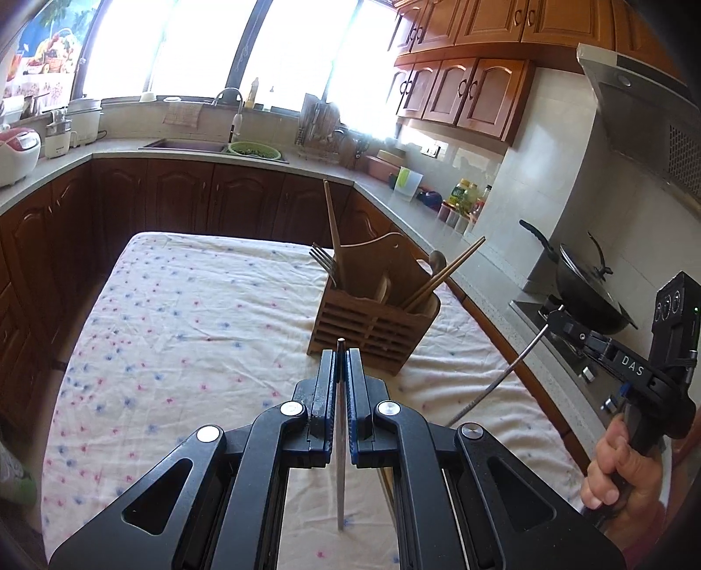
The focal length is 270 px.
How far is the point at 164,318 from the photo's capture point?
331 mm

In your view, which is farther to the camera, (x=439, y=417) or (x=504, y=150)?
(x=504, y=150)

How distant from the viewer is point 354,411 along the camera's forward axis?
74 millimetres

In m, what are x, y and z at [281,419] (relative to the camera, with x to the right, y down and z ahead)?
(-0.016, 0.037, 0.069)

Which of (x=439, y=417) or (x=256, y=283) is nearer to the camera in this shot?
(x=439, y=417)

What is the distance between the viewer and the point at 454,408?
1.175 feet

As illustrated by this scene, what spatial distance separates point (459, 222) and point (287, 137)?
3.905ft

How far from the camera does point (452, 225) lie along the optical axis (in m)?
1.148

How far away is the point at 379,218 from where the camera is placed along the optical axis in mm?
1097

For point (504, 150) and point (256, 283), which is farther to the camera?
point (504, 150)

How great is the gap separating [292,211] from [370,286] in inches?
42.53

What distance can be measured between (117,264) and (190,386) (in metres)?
0.313

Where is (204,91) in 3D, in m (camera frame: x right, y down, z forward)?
(-0.914, -1.353, 1.335)

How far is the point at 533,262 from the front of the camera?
738 mm

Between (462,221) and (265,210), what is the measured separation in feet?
3.119

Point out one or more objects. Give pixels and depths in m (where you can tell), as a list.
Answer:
- long metal rod (495, 382)
- wok (587, 288)
- wooden utensil holder (372, 325): 0.339 m
- sink (189, 144)
- spoon (438, 261): 0.365 m
- thin metal chopstick (339, 461)

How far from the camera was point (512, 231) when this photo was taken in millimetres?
823

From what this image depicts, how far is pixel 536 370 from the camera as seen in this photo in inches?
17.17
